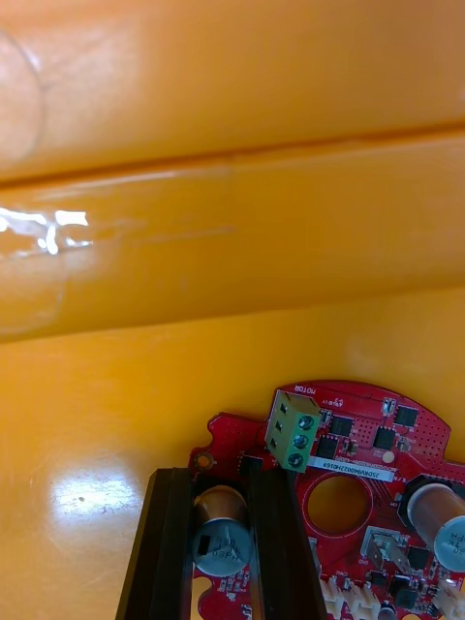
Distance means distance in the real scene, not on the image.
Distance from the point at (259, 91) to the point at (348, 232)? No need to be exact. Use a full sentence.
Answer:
Measured in 3D, the distance from the point at (348, 232) to the point at (259, 91) is 4 centimetres.
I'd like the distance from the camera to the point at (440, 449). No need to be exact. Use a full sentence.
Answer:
The depth of the point at (440, 449) is 11 centimetres.
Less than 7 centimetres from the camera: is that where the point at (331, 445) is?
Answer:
No
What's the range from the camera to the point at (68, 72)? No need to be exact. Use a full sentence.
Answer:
In camera coordinates, the point at (68, 72) has a depth of 9 centimetres.
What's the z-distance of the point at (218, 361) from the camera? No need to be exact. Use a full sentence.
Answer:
Looking through the camera, the point at (218, 361) is about 11 centimetres away.
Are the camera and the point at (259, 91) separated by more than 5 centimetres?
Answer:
Yes
